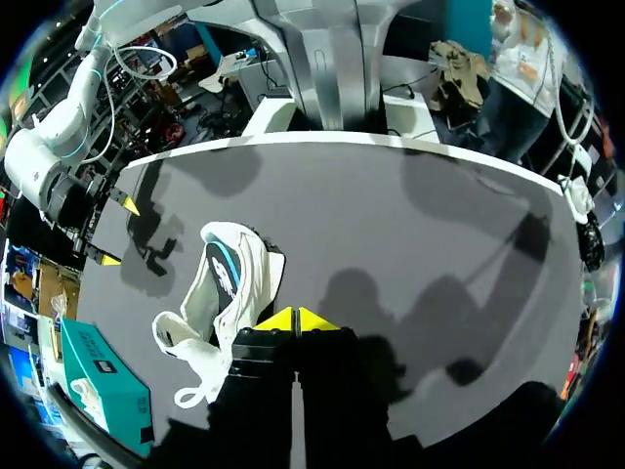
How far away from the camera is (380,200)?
32.0cm

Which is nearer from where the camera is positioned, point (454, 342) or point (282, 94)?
point (454, 342)

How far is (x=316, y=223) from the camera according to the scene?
0.329 m

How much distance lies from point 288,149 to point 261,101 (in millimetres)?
838

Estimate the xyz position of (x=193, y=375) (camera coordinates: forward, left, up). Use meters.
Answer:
(0.264, 0.197, -0.256)

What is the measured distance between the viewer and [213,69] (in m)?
2.382

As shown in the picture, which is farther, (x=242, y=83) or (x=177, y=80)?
(x=177, y=80)

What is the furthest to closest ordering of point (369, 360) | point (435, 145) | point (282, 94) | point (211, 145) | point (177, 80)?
point (177, 80)
point (282, 94)
point (211, 145)
point (435, 145)
point (369, 360)

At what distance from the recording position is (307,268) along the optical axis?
303 millimetres

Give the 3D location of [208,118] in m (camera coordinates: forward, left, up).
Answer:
(1.924, 1.092, 1.298)

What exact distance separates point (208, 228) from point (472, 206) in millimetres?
415

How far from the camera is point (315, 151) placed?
392 mm

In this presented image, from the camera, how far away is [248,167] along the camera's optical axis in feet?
1.356

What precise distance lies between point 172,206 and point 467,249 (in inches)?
24.09

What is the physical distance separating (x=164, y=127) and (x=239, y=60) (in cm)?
173.8

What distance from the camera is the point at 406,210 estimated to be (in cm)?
30.4

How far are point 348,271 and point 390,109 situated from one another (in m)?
0.772

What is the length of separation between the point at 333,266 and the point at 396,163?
8.83 inches

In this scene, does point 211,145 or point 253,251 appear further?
point 211,145

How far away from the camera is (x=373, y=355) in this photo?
234mm

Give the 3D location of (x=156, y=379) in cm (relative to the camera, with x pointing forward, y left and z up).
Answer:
(26.6, 31.2, -31.2)

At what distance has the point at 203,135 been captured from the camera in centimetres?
182.5

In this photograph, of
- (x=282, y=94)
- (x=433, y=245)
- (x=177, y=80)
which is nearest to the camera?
(x=433, y=245)
